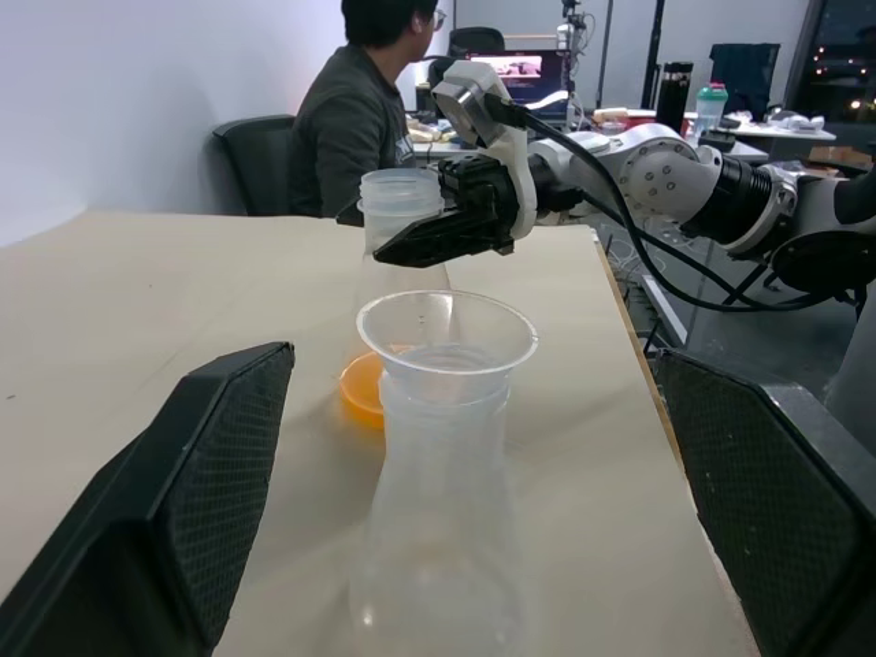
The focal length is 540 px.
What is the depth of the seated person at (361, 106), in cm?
93.2
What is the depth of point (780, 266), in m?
0.357
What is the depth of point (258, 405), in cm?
8.2
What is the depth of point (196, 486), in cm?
6.2
